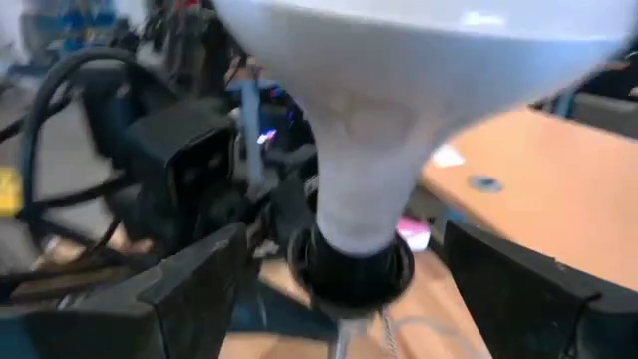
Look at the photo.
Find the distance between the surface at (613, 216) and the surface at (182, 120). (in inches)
28.5 in.
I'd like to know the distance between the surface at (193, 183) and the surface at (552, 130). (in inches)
41.0 in.
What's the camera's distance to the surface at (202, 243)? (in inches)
3.4 in.
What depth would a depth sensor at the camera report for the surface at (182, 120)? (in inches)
8.0 in.
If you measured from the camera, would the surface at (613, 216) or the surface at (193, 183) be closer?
The surface at (193, 183).
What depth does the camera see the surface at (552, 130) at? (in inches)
35.8 in.
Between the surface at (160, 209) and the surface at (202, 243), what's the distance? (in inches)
5.7 in.
